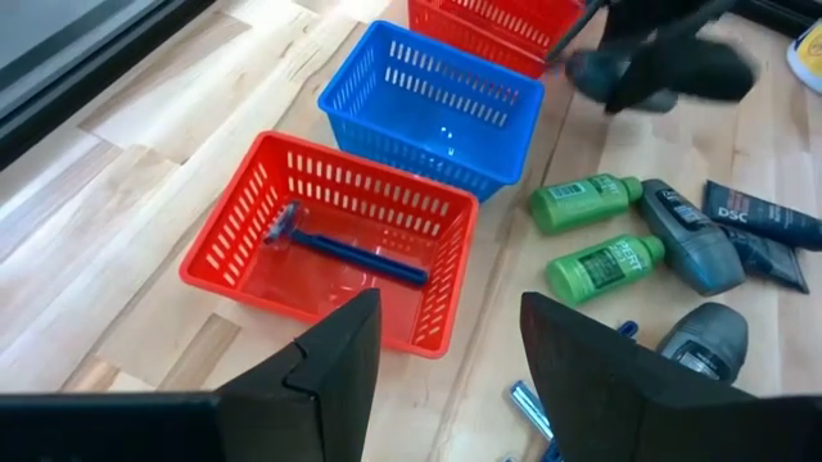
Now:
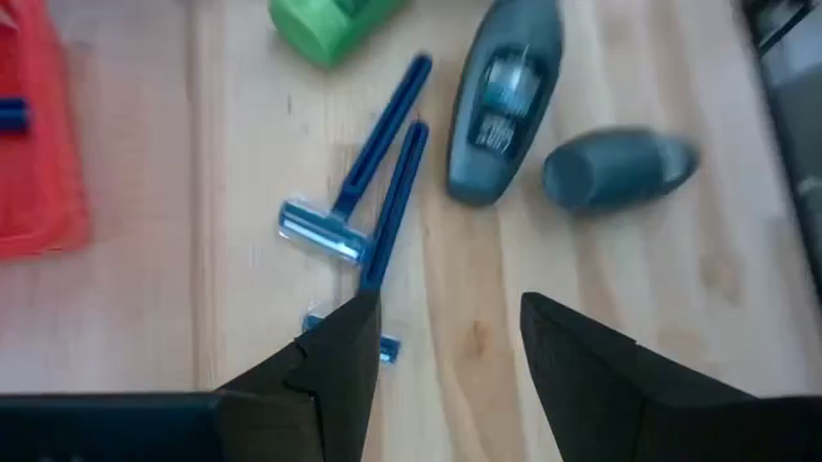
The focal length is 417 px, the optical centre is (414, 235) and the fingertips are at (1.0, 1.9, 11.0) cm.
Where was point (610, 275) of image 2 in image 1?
out of view
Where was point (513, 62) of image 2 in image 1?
[700, 358]
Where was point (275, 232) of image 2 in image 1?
[506, 394]
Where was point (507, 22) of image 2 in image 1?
[701, 328]
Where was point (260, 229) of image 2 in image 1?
[495, 381]
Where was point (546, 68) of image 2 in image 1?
[725, 371]
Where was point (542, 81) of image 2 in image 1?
[720, 379]
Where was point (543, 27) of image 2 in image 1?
[731, 344]
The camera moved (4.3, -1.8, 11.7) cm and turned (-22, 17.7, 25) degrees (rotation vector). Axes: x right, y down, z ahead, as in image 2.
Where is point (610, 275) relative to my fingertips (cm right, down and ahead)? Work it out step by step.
In image 1: out of view, so can't triangulate
Depth ≈ 20.0 cm
Right of the camera = (x − centre x) × depth / focal length = (610 − 414) × 20.0 / 417 = 9.4 cm
Down from the camera = (y − centre y) × depth / focal length = (275 − 235) × 20.0 / 417 = 1.9 cm
From the fingertips = (right, down, depth) − fingertips = (9.4, 1.9, 20.0) − (1.0, 1.9, 11.0) = (8.4, 0.0, 9.0) cm
Between the fingers? no
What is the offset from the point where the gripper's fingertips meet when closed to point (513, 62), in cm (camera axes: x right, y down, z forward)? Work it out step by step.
In image 1: (700, 358)
Lens distortion: small
Corrected for the turn = (700, 358) rotated by (22, -17.7, -25) degrees = (532, 104)
Parallax in y = 104 − 62 = 42 px
Pixels from centre = 104 − 235 = -131 px
Depth = (focal length × move down − pixels from centre × move ahead) / parallax = (417 × (-1.8) − (-131) × 11.7) / 42 = (-750.6 − (-1532.7)) / 42 = 782.1 / 42 = 18.6 cm
Right of the camera = (x − centre x) × depth / focal length = (513 − 414) × 18.6 / 417 = 4.4 cm
Down from the camera = (y − centre y) × depth / focal length = (62 − 235) × 18.6 / 417 = -7.7 cm
From the fingertips = (right, down, depth) − fingertips = (4.4, -7.7, 18.6) − (1.0, 1.9, 11.0) = (3.4, -9.6, 7.6) cm
Between the fingers? no
